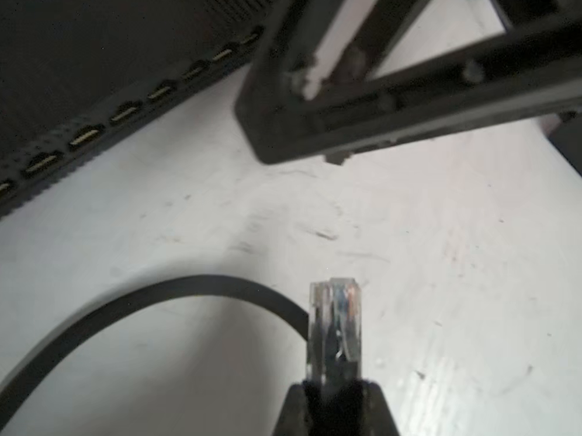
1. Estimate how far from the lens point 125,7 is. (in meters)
~0.138 m.
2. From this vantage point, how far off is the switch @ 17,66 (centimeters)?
~12.5 cm.
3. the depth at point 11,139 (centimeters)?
~11.9 cm.
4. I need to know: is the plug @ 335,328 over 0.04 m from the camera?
Yep.
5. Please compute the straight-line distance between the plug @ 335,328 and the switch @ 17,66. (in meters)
~0.119 m.
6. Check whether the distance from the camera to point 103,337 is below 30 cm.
Yep.
